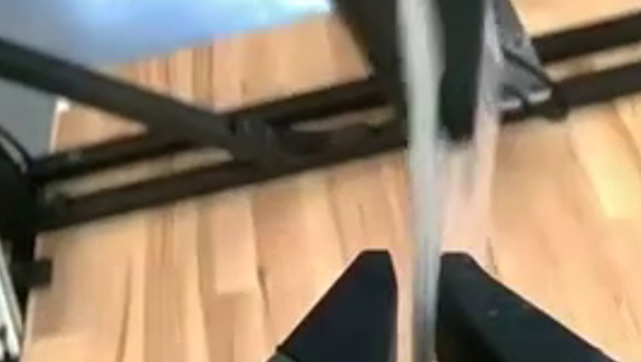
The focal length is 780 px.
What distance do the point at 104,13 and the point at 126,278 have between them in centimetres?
160.4

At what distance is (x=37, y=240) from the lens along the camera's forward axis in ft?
2.143

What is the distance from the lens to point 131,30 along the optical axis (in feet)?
6.579

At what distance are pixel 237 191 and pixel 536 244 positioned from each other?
0.241m

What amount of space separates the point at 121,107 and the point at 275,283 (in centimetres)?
17.0

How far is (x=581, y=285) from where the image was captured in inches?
20.94

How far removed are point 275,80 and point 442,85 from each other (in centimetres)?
61.5

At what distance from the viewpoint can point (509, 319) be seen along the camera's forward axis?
0.273 feet

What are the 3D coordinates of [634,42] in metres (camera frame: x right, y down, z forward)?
(0.267, -0.118, 0.647)

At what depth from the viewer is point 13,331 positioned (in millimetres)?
595

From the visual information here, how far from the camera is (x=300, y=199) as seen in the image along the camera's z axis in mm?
624

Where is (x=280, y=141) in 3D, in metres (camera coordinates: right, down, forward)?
(-0.031, -0.032, 0.621)

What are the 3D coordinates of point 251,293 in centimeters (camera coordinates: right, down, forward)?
(-5.0, 8.2, 58.2)

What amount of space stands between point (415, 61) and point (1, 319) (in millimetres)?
568

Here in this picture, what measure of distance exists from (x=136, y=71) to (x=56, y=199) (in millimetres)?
159

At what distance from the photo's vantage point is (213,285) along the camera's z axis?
1.942ft

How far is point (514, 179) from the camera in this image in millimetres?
595

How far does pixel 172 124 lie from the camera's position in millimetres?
583
